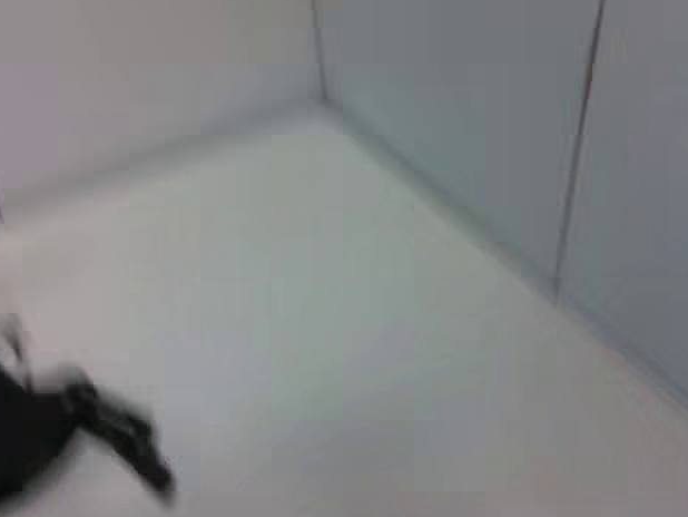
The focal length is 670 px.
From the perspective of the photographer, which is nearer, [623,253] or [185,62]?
[623,253]

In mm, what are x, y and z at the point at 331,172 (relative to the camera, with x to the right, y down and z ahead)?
(-13, -85, 662)

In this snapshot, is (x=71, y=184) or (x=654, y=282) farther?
(x=71, y=184)

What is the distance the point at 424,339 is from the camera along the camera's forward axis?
0.508m

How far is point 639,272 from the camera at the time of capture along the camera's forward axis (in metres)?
0.467

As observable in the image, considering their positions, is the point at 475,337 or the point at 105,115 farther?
the point at 105,115

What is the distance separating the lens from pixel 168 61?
705 mm

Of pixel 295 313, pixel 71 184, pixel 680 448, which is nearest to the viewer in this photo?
pixel 680 448

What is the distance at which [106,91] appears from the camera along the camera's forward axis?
0.691 meters

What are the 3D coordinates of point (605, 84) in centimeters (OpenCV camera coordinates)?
(16.6, -11.1, 43.1)

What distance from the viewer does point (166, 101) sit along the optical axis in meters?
0.734

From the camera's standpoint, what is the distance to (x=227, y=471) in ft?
1.469

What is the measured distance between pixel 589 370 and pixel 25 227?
514mm

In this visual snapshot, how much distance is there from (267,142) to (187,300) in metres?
0.224

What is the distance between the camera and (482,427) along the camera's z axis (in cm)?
45.1

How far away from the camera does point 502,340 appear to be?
500mm

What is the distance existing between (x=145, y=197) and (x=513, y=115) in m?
0.354

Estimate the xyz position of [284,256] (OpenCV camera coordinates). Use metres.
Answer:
(-0.052, -0.001, 0.584)

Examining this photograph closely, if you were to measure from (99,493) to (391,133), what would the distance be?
43.4 cm

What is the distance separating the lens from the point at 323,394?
0.482 meters

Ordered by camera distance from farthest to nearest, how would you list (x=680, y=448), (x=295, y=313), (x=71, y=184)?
(x=71, y=184) > (x=295, y=313) > (x=680, y=448)

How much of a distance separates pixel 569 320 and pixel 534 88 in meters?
0.173

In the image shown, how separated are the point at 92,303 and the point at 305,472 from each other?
0.246 metres
